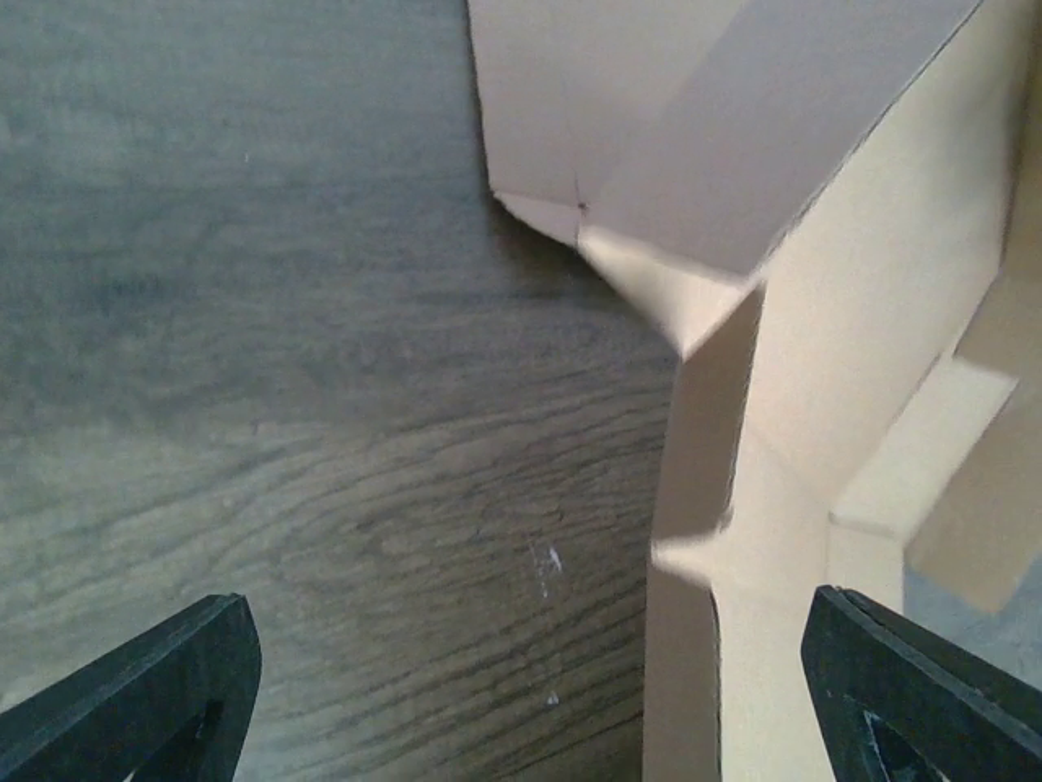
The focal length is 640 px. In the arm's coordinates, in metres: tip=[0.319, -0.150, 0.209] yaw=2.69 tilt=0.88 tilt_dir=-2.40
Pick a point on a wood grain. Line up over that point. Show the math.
Wood grain: at (305, 383)
Spot straight below the gripper: (339, 636)
Gap right in the picture ≈ -0.025 m
Gap up in the picture ≈ 0.109 m
Picture right, in the arm's axes = (cos(yaw), sin(yaw)) = (cos(2.69), sin(2.69)) = (-0.900, 0.436)
Picture up, in the arm's axes = (-sin(yaw), cos(yaw)) = (-0.436, -0.900)
Move = gap right × picture right + gap up × picture up = -0.025 × (-0.900, 0.436) + 0.109 × (-0.436, -0.900) = (-0.025, -0.109) m
Target = tip + move = (0.319, -0.150) + (-0.025, -0.109) = (0.294, -0.259) m
Distance to move = √((-0.025)² + (-0.109)²) = 0.112 m
Lined up to begin with (within 0.02 m)? 0.112 ≥ 0.02, so no
